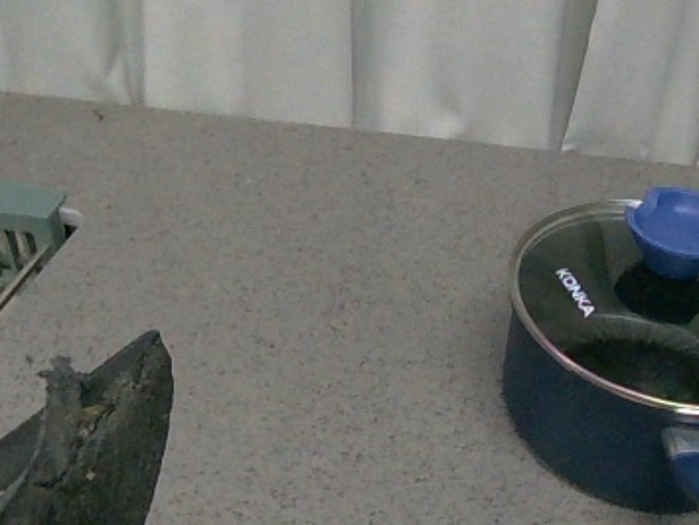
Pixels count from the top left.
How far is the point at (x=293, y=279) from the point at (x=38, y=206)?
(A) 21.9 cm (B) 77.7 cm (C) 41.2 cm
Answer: A
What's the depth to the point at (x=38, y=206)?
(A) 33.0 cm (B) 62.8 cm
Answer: B
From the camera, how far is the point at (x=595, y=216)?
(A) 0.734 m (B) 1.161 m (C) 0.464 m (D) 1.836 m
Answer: C
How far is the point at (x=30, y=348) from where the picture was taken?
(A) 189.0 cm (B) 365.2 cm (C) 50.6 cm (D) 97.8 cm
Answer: C
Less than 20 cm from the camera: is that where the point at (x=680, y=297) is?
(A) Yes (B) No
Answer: B
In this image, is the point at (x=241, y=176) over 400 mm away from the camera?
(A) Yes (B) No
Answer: A
